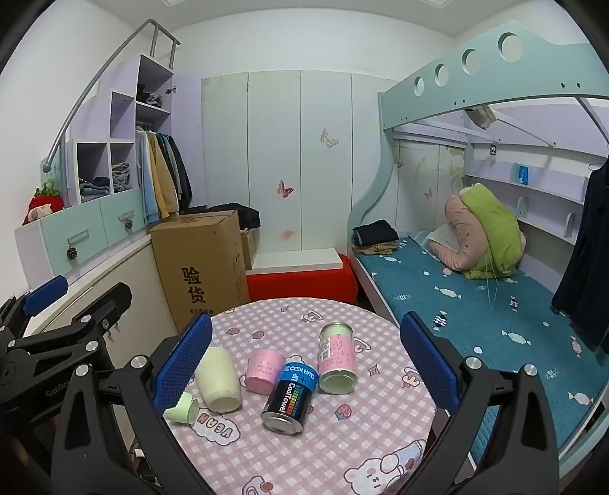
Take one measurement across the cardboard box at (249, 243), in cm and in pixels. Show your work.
Real size ≈ 28.6 cm
Endpoints: (249, 228), (251, 269)
Apparent size = √((251 − 249)² + (269 − 228)²) = 41 px
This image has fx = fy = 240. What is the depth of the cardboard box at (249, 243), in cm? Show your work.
Distance = focal length × real size ÷ apparent size = 240 × 28.6 ÷ 41 = 167.4 cm
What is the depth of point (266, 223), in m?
1.841
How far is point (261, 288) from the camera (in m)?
1.574
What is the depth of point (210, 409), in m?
0.295
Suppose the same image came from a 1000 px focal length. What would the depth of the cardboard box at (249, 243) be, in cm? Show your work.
Distance = focal length × real size ÷ apparent size = 1000 × 28.6 ÷ 41 = 697.6 cm
